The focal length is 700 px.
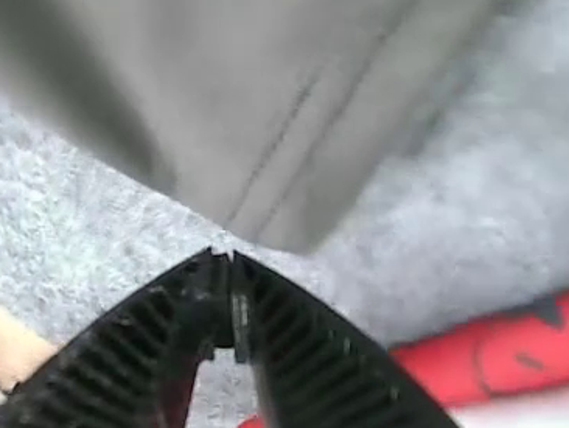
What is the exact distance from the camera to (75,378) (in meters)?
0.100

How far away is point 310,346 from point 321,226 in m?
0.068

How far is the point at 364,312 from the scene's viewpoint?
192mm

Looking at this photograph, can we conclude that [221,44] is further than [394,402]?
Yes

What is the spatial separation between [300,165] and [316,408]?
76 millimetres

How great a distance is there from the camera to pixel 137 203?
18.1 centimetres

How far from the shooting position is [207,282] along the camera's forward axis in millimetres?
127

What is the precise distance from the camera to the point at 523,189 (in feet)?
0.523

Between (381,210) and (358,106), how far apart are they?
30 mm

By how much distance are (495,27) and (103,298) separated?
0.131 meters

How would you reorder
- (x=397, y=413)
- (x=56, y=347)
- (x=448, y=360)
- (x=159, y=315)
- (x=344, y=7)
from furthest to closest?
(x=56, y=347)
(x=448, y=360)
(x=344, y=7)
(x=159, y=315)
(x=397, y=413)

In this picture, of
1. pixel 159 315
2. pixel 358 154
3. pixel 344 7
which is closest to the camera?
pixel 159 315

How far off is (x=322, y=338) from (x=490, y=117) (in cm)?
6.7

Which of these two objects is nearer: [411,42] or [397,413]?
[397,413]

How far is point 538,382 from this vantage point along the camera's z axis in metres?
0.172

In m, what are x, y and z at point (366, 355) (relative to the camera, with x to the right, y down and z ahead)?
(0.012, 0.021, 0.104)

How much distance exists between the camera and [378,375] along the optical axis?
100mm

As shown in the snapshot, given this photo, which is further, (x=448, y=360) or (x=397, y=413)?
(x=448, y=360)

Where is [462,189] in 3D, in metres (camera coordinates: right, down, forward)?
(0.040, -0.006, 0.162)

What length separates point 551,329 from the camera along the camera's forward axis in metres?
0.169

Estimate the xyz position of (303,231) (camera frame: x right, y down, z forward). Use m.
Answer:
(0.005, 0.004, 0.176)

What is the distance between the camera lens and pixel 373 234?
0.574 ft

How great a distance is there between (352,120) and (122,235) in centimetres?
7.4
